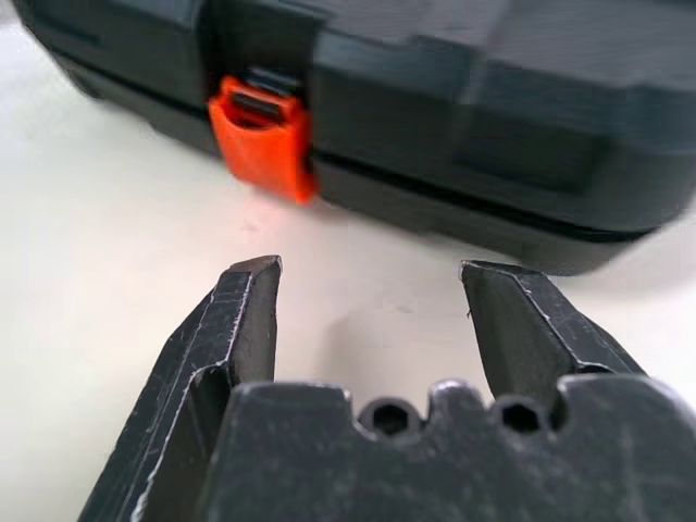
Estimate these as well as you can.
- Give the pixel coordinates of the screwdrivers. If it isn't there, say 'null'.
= null
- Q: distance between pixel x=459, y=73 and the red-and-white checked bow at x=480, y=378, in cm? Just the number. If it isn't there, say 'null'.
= null
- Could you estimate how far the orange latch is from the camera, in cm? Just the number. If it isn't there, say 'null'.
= 12.1
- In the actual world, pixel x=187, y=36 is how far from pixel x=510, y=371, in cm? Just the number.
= 11.1
